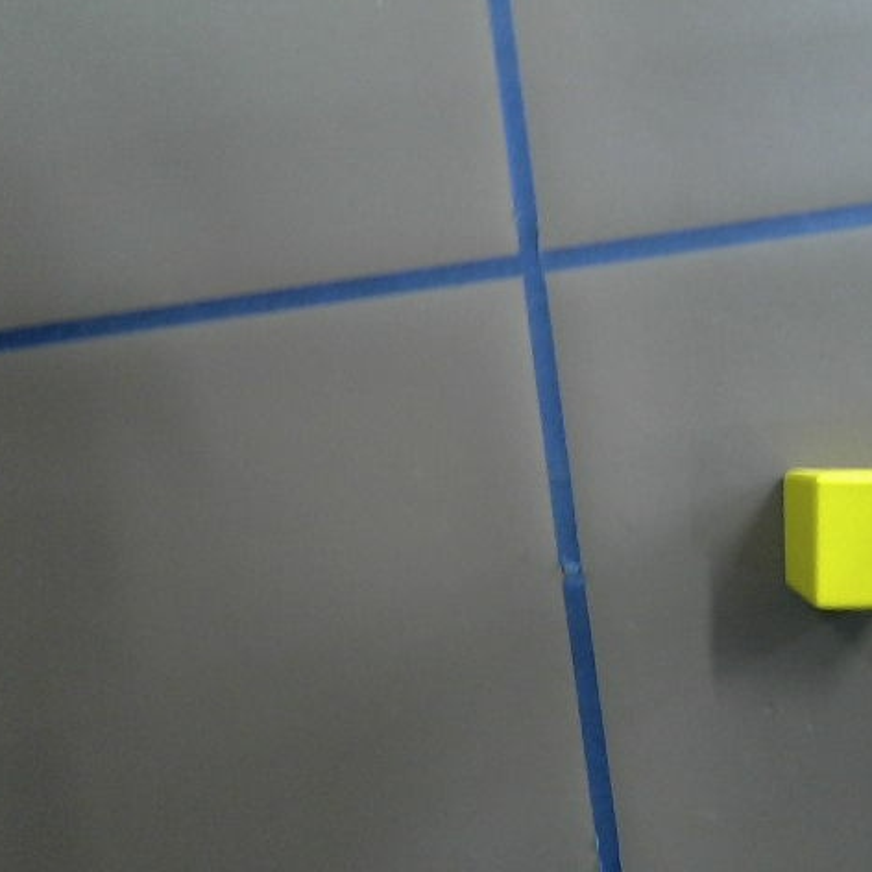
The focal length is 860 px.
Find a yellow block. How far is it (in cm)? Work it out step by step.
Position in the image: (865, 529)
Opposite edges: (866, 470), (866, 608)
Span in pixels = 608 - 470 = 138 px
Physical span ≈ 5.1 cm
Depth = focal length * physical span / span in pixels = 860 * 5.1 / 138 = 31.8 cm
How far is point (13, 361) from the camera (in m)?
0.388
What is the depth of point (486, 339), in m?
0.377
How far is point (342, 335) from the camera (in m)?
0.380
